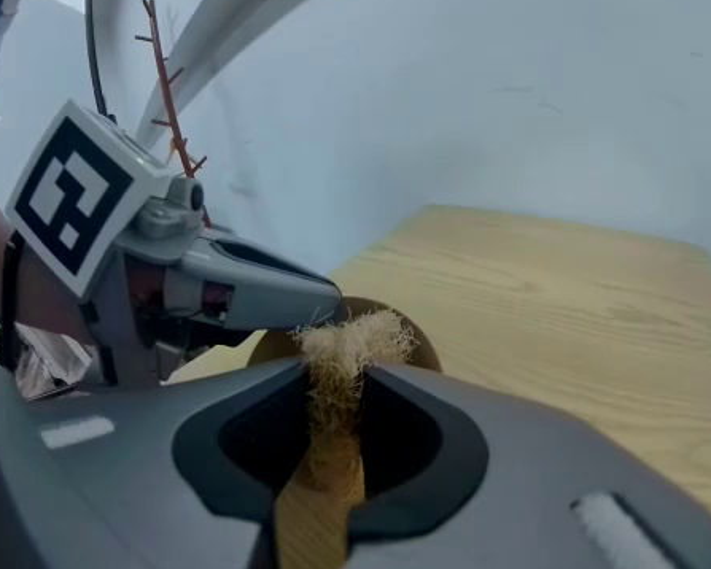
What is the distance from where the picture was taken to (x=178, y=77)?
76.9 centimetres

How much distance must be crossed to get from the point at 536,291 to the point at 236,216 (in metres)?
1.319

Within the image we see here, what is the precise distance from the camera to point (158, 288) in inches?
3.96

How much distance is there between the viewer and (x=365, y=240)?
0.698 m

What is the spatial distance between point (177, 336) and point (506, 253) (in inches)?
14.92

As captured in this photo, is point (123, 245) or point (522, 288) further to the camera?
point (522, 288)

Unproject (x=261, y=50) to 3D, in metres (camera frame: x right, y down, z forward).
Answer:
(-0.285, -0.714, 0.492)

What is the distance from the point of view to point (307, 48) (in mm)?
425

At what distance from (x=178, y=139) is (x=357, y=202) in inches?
29.91

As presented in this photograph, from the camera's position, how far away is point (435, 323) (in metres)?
0.244

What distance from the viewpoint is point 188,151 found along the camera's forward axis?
1204mm

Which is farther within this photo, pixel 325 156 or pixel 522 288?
pixel 325 156

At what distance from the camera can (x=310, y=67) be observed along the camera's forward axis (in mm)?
457

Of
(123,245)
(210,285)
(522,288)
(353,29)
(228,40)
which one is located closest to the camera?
(123,245)

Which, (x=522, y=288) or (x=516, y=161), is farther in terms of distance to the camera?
(x=516, y=161)

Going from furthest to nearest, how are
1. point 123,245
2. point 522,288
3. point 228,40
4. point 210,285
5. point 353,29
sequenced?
point 228,40 → point 353,29 → point 522,288 → point 210,285 → point 123,245

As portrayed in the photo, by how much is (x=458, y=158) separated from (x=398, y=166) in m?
0.140

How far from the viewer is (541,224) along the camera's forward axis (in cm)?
36.0

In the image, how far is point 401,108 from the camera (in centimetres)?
41.6

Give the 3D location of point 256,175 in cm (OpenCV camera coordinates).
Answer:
(-40.2, -43.5, 85.9)

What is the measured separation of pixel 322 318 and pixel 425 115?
1.516 feet

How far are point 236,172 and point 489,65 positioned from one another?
3.423 feet

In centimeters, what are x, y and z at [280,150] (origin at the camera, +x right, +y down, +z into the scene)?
(-25.0, -44.5, 69.7)
